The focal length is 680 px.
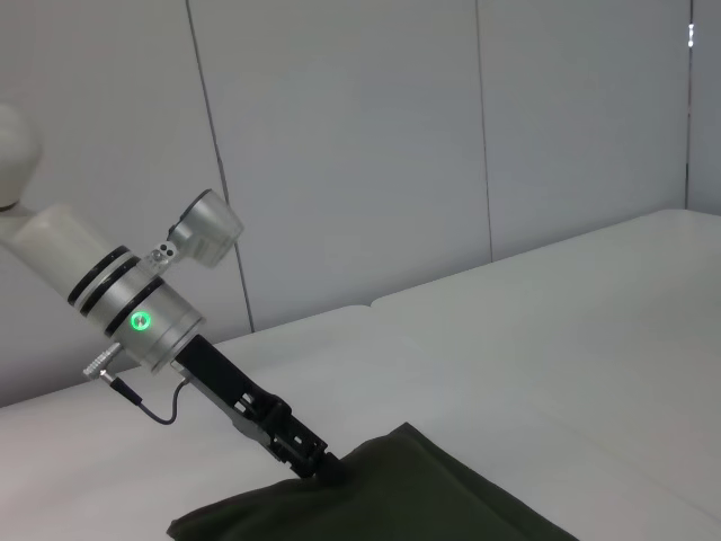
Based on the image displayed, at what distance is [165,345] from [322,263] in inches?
17.84

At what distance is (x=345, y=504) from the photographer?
51.6 cm

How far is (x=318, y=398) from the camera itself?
68.8cm

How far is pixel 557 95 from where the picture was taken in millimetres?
991

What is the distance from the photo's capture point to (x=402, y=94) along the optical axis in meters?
0.891

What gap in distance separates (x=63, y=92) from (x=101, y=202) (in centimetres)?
12.2

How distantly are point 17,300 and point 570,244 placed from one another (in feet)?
2.479

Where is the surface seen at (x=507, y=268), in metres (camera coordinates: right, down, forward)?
(0.201, -0.006, 0.976)

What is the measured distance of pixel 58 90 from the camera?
0.727 meters

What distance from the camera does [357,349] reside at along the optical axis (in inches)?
30.82

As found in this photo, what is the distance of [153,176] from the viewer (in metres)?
0.789

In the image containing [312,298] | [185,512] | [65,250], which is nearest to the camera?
[65,250]

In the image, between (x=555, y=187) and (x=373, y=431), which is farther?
(x=555, y=187)

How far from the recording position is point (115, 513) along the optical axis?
555mm

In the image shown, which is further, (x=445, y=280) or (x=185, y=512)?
(x=445, y=280)

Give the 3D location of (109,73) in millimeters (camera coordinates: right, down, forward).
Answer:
(-277, -215, 743)

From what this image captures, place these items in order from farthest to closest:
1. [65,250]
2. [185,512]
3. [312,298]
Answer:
[312,298]
[185,512]
[65,250]

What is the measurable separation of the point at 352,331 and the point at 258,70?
330 mm

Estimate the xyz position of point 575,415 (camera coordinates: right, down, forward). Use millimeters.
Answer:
(182, 124, 601)

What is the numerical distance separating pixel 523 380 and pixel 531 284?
0.863ft

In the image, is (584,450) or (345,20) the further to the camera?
(345,20)

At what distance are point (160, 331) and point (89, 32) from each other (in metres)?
0.419

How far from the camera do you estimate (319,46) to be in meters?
0.828
